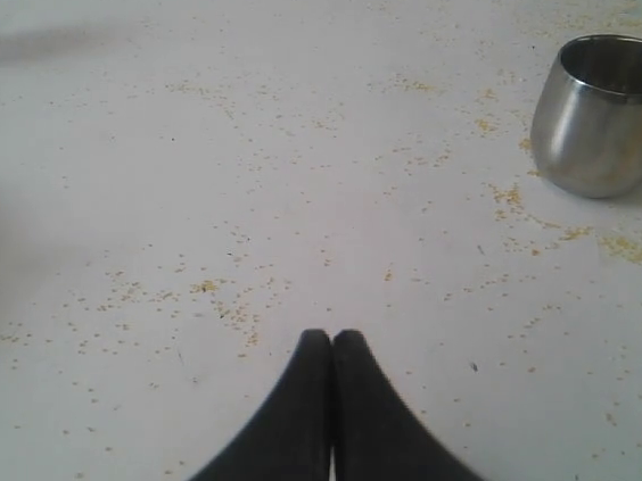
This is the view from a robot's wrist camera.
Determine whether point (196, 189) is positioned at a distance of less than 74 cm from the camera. yes
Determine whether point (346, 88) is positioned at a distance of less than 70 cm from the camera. yes
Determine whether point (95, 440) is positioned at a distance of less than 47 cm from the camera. yes
